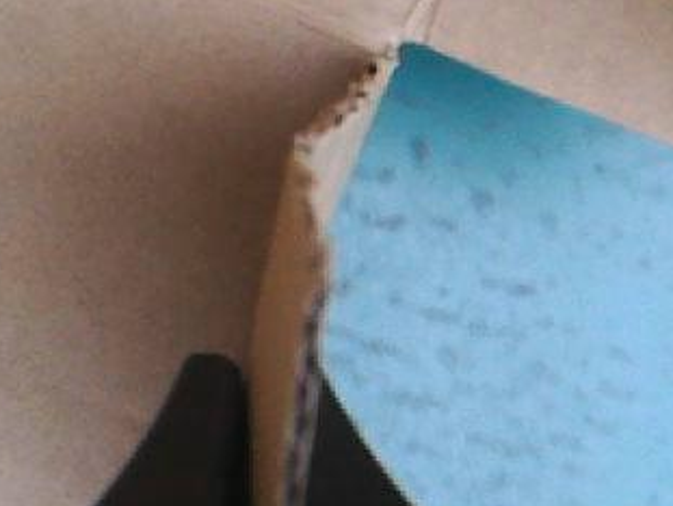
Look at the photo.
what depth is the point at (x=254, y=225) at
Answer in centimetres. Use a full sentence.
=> The point at (x=254, y=225) has a depth from the camera of 19.3 cm.
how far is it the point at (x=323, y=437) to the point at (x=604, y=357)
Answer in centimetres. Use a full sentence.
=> distance from the point at (x=323, y=437) to the point at (x=604, y=357) is roughly 13.1 cm
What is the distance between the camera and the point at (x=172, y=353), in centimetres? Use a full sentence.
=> From where the picture was taken, the point at (x=172, y=353) is about 19.3 cm away.
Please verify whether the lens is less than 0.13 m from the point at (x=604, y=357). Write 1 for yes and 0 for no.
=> 0
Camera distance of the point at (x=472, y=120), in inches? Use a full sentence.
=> The camera sees the point at (x=472, y=120) at a depth of 7.9 in.
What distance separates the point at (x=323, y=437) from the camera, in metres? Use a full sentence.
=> From the lens, the point at (x=323, y=437) is about 0.101 m away.
